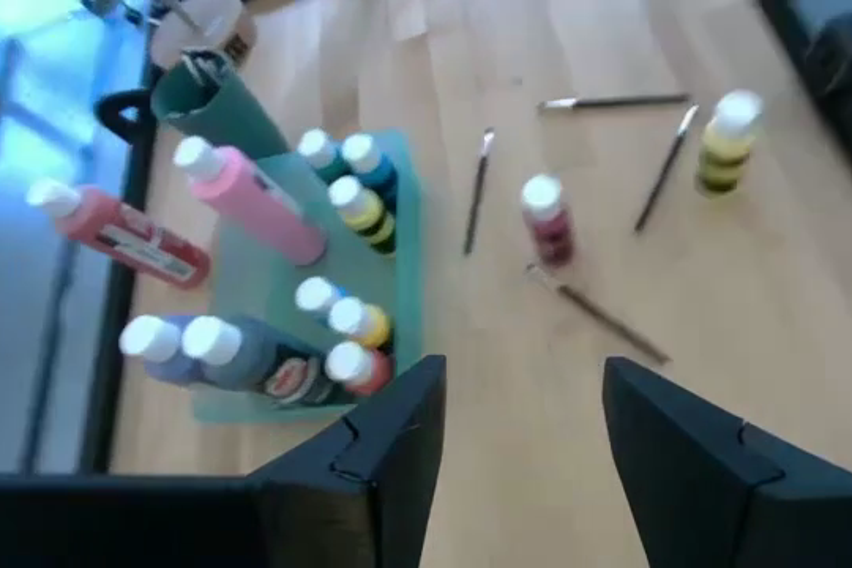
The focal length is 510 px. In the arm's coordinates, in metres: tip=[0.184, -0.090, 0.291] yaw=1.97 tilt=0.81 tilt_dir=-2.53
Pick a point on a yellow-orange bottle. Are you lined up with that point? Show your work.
Yellow-orange bottle: pixel (729, 134)
Spot straight below the gripper: (583, 484)
Error right in the image ≈ 0.126 m
Error up in the image ≈ 0.218 m
Image right, in the arm's axes = (cos(yaw), sin(yaw)) = (cos(1.97), sin(1.97)) = (-0.389, 0.921)
Image up, in the arm's axes = (-sin(yaw), cos(yaw)) = (-0.921, -0.389)
Move = error right · image right + error up · image up = 0.126 · (-0.389, 0.921) + 0.218 · (-0.921, -0.389) = (-0.250, 0.031) m
New position = tip + move = (0.184, -0.090) + (-0.250, 0.031) = (-0.066, -0.059) m
Length of the move = √((-0.250)² + 0.031²) = 0.252 m
Lined up (within 0.02 m)? 0.252 ≥ 0.02, so no
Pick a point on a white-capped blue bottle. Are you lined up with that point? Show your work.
White-capped blue bottle: pixel (371, 166)
Spot straight below the gripper: (583, 484)
Error right in the image ≈ -0.151 m
Error up in the image ≈ 0.252 m
Image right, in the arm's axes = (cos(yaw), sin(yaw)) = (cos(1.97), sin(1.97)) = (-0.389, 0.921)
Image up, in the arm's axes = (-sin(yaw), cos(yaw)) = (-0.921, -0.389)
Move = error right · image right + error up · image up = -0.151 · (-0.389, 0.921) + 0.252 · (-0.921, -0.389) = (-0.173, -0.237) m
New position = tip + move = (0.184, -0.090) + (-0.173, -0.237) = (0.011, -0.327) m
Length of the move = √((-0.173)² + (-0.237)²) = 0.293 m
Lined up (within 0.02 m)? 0.293 ≥ 0.02, so no
